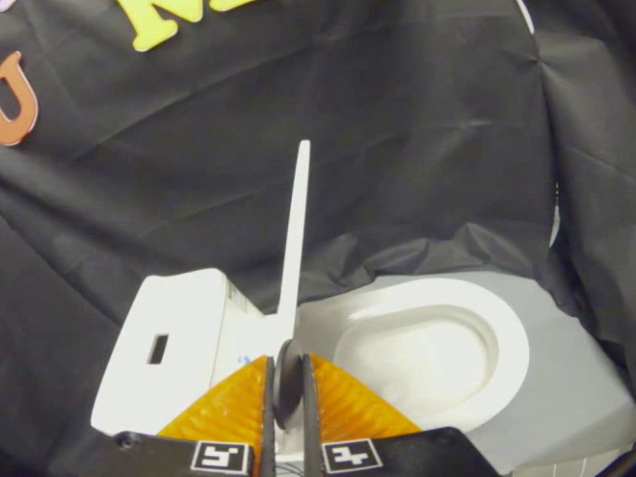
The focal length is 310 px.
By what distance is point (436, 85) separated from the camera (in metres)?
0.772

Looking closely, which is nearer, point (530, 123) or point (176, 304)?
point (176, 304)

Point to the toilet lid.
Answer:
(295, 221)

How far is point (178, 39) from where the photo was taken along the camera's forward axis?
1.882 feet

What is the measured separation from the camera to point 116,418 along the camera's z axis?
299 mm

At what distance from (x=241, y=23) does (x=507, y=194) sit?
3.329 feet

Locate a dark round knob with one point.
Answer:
(287, 372)

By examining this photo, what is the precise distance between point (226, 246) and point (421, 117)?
2.800 feet

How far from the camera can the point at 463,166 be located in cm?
94.5

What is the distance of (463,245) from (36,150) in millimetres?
1616

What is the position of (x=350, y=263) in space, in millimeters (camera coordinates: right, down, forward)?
(139, 123, 1325)

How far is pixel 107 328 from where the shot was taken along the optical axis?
109.0 centimetres

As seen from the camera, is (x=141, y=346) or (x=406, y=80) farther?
(x=406, y=80)

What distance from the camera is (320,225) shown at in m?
1.129

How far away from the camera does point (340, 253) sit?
1.256 metres

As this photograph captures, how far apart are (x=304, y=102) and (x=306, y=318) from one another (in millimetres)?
642

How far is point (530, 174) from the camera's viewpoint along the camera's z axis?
829mm

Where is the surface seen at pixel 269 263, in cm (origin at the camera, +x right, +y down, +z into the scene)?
(-19.2, 11.4, 122.0)

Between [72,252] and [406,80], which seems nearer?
[406,80]

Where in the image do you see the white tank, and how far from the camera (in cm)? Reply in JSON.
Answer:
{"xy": [170, 346], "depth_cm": 41.7}
